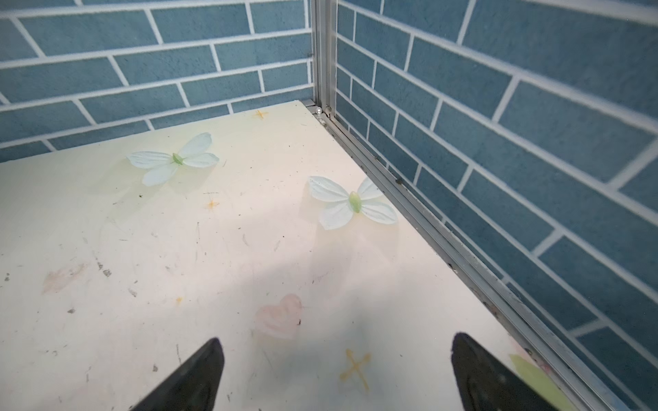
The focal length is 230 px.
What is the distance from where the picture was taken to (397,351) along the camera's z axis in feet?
0.573

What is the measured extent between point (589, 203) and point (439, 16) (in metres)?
0.201

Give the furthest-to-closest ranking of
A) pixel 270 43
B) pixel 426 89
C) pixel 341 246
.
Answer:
pixel 270 43
pixel 426 89
pixel 341 246

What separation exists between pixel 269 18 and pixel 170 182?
0.281 metres

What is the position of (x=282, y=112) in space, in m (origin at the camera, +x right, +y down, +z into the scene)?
(-0.089, -0.164, 0.399)

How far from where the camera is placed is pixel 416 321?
0.189m

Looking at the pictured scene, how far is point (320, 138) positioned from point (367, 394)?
0.301 meters

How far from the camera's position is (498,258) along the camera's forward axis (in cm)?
25.9

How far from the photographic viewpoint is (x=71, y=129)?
0.331 meters

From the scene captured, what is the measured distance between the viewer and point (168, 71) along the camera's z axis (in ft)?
1.121

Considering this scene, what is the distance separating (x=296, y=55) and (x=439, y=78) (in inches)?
10.84

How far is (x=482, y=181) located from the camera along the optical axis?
244mm

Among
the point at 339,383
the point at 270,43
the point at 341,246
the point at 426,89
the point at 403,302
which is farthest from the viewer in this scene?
the point at 270,43

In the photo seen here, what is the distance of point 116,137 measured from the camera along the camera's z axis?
362 millimetres

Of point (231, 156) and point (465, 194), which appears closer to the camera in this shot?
point (465, 194)

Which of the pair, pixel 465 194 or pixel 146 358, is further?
pixel 465 194

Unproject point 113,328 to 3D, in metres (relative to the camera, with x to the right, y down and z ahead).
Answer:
(-0.170, 0.082, 0.177)

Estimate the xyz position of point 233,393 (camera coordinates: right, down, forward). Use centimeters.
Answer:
(-6.8, 11.3, 15.5)

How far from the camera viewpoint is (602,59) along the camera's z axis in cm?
14.3

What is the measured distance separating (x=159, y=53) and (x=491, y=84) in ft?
1.362

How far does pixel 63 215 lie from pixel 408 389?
368 mm

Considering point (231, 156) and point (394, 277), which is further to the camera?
point (231, 156)

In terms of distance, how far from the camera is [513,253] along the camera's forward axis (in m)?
0.240
